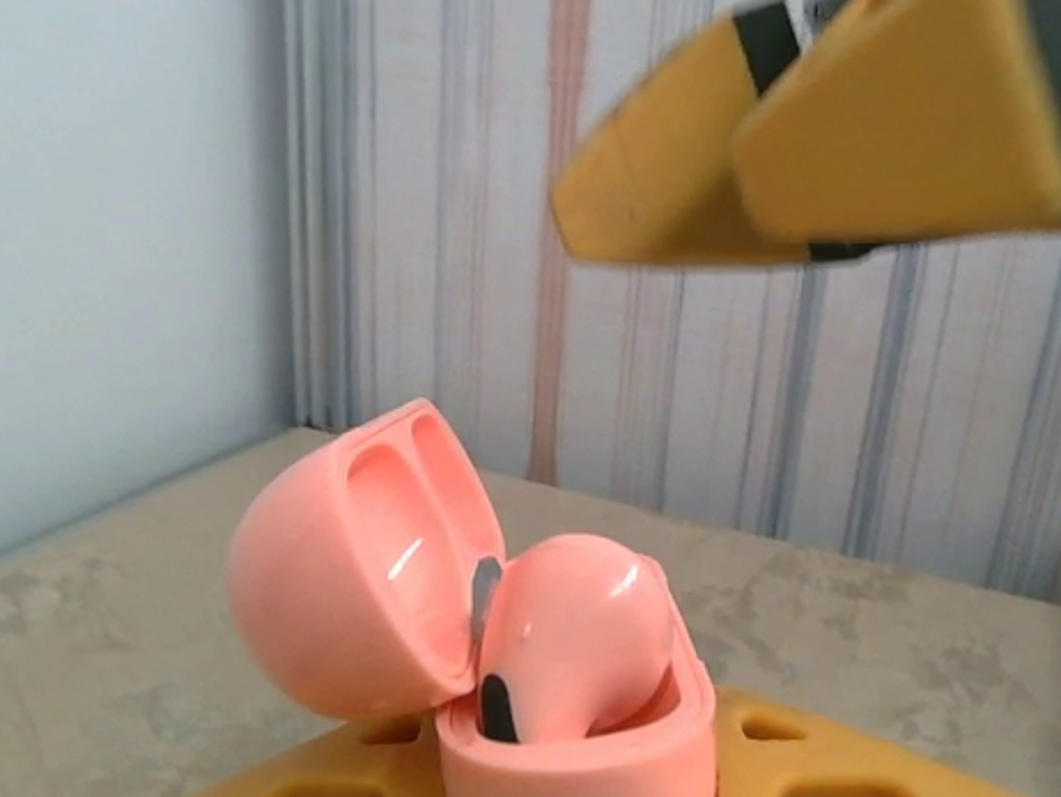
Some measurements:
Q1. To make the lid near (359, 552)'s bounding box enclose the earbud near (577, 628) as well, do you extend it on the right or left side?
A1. Right

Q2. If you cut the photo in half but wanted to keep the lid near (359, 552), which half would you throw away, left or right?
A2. Right

